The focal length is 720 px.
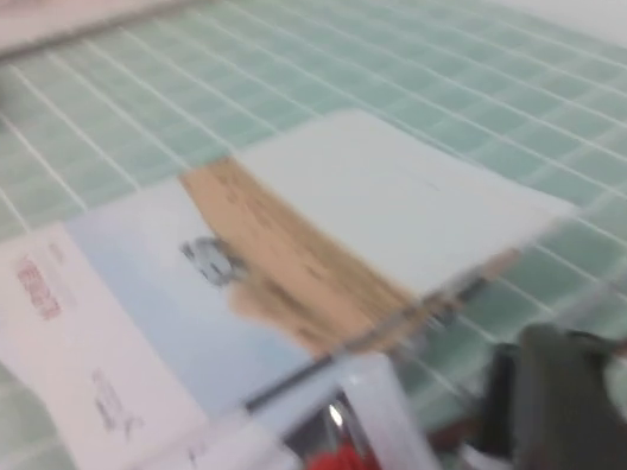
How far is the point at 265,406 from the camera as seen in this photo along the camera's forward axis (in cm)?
34.1

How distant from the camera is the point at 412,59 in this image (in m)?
0.66

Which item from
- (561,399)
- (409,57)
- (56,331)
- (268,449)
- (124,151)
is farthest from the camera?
(409,57)

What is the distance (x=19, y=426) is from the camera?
0.35m

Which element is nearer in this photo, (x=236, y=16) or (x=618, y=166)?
(x=618, y=166)

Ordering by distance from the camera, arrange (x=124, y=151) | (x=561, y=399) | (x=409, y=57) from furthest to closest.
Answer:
(x=409, y=57)
(x=124, y=151)
(x=561, y=399)

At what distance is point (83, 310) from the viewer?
415 millimetres

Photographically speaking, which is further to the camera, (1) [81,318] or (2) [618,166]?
(2) [618,166]

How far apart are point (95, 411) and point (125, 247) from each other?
0.443ft

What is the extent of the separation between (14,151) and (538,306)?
0.42 m

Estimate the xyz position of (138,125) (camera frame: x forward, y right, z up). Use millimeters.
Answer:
(599, -145, 91)

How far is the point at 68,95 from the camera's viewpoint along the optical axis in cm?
65.4

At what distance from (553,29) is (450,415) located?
0.48 m

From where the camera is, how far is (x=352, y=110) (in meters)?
0.59

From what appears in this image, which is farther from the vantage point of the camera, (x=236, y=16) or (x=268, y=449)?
(x=236, y=16)

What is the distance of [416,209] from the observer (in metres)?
0.47

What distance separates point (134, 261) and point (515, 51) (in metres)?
0.41

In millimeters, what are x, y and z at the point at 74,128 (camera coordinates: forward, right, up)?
(602, -198, 88)

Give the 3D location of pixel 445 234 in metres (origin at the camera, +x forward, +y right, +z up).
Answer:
(0.447, 0.083, 0.000)

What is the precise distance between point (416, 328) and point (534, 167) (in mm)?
184

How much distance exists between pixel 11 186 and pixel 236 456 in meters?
0.32

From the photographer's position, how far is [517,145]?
1.732ft

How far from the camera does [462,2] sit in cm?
76.2
